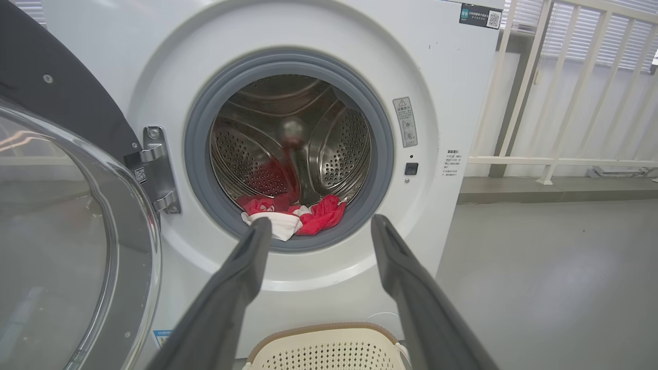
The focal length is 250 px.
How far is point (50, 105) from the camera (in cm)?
19.6
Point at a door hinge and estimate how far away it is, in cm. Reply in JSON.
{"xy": [147, 162], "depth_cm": 32.3}
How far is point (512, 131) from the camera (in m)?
1.155
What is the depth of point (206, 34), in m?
0.309
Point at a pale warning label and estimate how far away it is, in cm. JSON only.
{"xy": [401, 103], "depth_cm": 37.3}
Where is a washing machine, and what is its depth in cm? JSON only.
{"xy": [172, 81], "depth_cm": 32.5}
